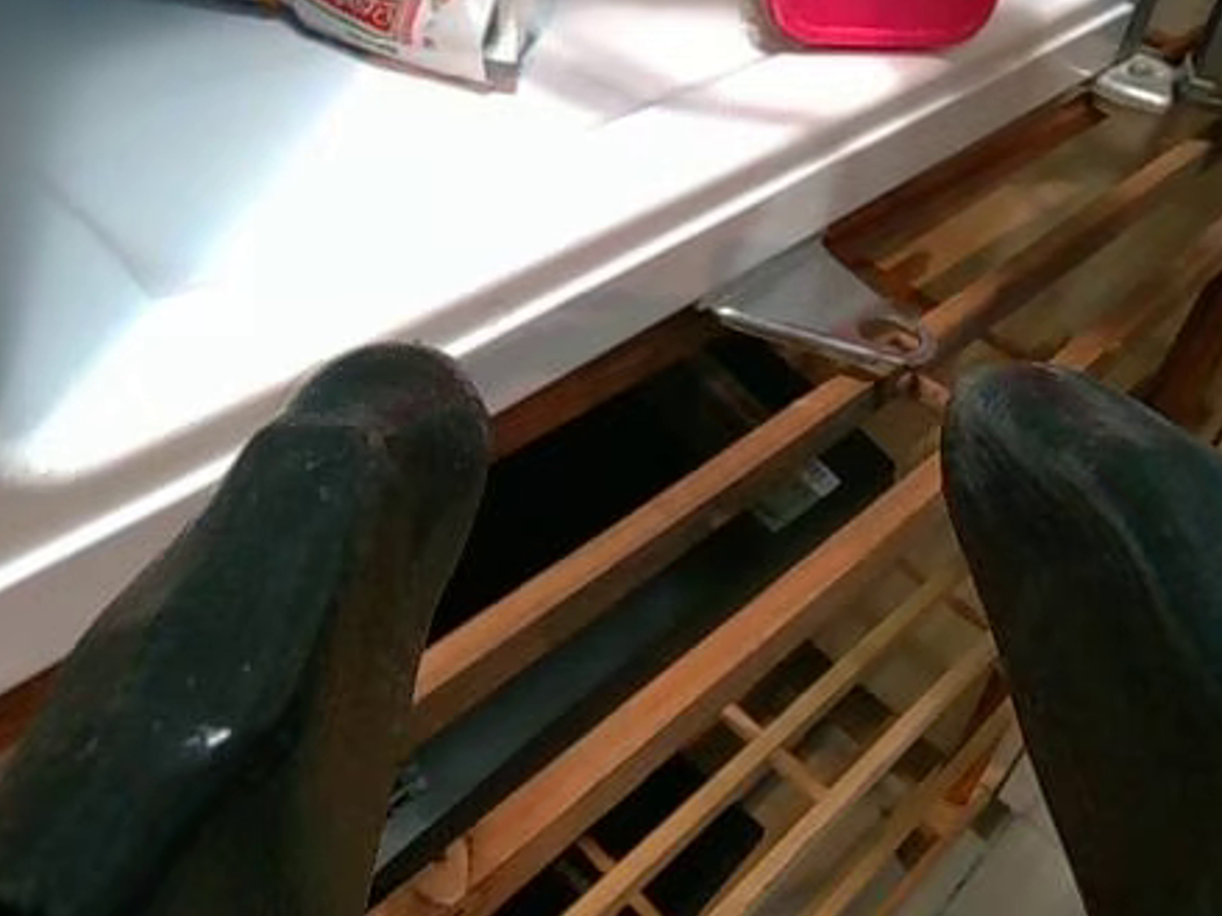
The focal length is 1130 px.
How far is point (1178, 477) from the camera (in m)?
0.070
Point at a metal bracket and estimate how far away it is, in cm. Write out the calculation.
Pixel: (797, 299)
Edge pixels: (747, 276), (927, 333)
Apparent size = sqrt((927 - 747)^2 + (333 - 276)^2) = 189 px
Real size ≈ 4.4 cm
Distance from the camera = focal length * real size / apparent size = 1130 * 4.4 / 189 = 26.3 cm
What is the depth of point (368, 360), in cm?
9.3
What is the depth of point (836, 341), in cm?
25.3
